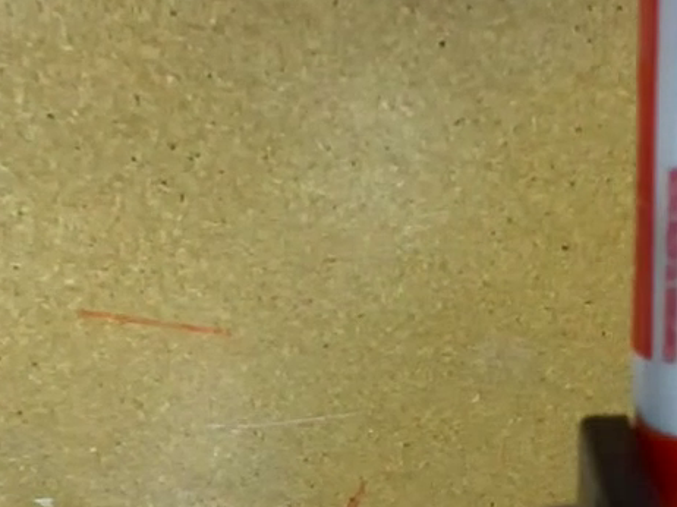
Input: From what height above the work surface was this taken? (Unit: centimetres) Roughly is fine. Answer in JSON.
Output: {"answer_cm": 29}
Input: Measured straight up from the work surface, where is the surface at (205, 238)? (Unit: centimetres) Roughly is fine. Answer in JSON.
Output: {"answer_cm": 0}
